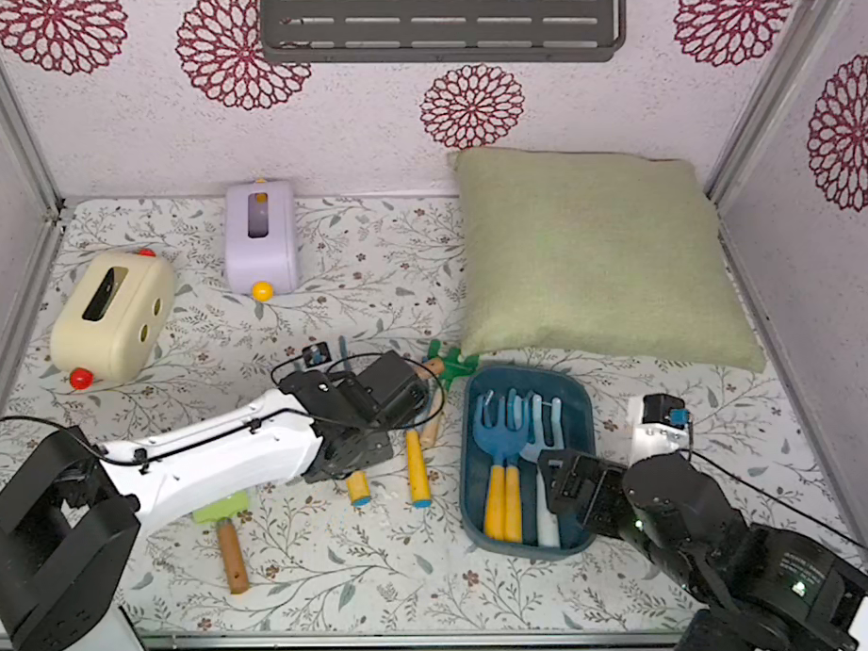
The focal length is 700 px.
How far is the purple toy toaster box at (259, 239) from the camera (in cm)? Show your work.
Endpoints: (223, 239), (295, 239)
Physical span ~ 11.0 cm
Span in pixels = 295 - 223 = 72 px
Depth = focal length * physical span / span in pixels = 700 * 11.0 / 72 = 106.9 cm
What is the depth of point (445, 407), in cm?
98.1
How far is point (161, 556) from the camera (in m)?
0.854
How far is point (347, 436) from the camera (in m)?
0.603
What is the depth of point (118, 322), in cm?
95.2
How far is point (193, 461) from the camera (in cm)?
50.2
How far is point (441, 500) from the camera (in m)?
0.900
